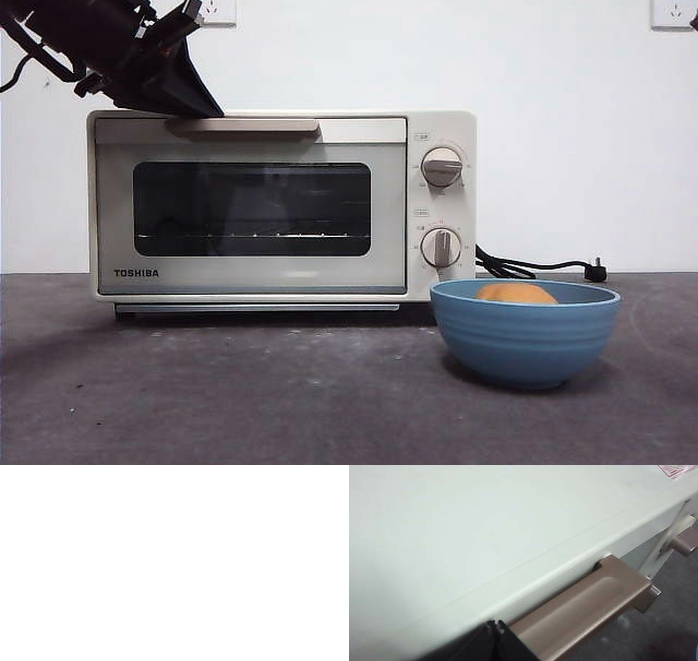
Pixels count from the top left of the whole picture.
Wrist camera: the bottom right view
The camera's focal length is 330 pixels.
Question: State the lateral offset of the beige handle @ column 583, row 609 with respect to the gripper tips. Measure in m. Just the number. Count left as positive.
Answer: -0.043

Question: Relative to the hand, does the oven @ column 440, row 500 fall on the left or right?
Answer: left

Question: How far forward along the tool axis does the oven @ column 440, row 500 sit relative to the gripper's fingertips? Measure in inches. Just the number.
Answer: 3.3

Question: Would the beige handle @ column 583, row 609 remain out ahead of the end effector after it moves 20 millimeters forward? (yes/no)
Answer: yes

